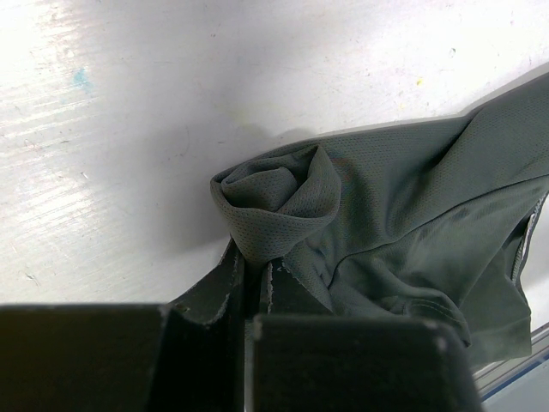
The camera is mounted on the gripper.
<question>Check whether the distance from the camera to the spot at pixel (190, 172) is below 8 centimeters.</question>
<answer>No</answer>
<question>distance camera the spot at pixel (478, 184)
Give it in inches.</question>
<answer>I'd say 7.6 inches.</answer>
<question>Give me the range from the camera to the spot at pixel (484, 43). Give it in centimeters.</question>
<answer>It's 16.5 centimeters away.</answer>
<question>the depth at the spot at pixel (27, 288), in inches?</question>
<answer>I'd say 5.4 inches.</answer>
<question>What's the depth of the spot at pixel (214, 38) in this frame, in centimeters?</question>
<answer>Roughly 12.0 centimeters.</answer>
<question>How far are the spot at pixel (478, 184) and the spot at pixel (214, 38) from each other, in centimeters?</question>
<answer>Roughly 16.6 centimeters.</answer>
